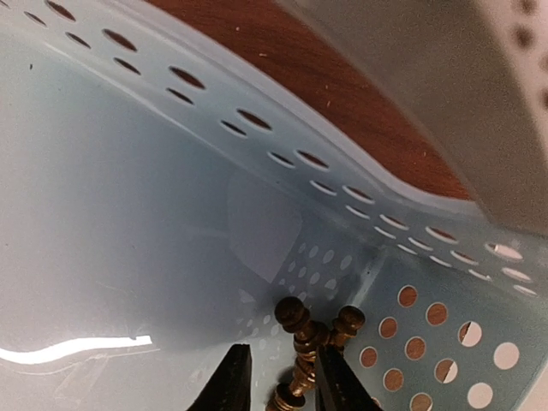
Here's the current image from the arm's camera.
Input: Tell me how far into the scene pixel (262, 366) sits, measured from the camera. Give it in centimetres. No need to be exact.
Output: The distance between the lens and pixel (262, 366) is 11 cm.
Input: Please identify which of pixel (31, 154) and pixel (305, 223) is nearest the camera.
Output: From the camera's viewpoint, the closer of pixel (31, 154) and pixel (305, 223) is pixel (31, 154).
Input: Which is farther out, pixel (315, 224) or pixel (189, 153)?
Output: Of the pair pixel (315, 224) and pixel (189, 153), the one farther out is pixel (315, 224).
